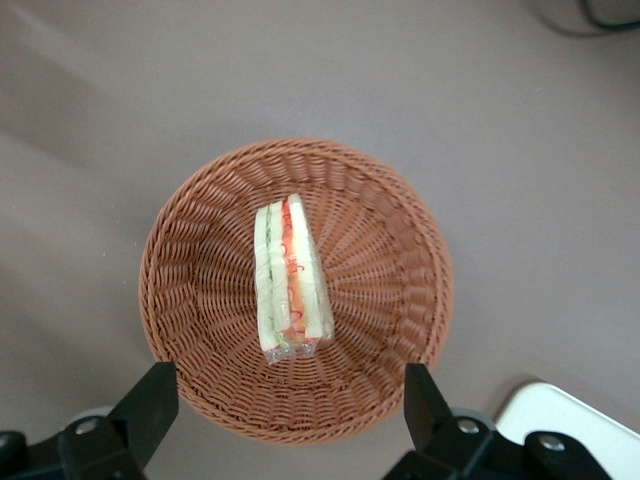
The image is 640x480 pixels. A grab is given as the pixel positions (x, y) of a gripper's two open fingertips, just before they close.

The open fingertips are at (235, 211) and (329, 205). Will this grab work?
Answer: No

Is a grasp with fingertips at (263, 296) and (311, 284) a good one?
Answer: No

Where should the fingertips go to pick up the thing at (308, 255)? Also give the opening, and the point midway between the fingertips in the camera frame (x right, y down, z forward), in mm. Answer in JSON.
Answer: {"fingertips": [[243, 301], [332, 279]], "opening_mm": 75, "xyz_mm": [-28, 37, 315]}

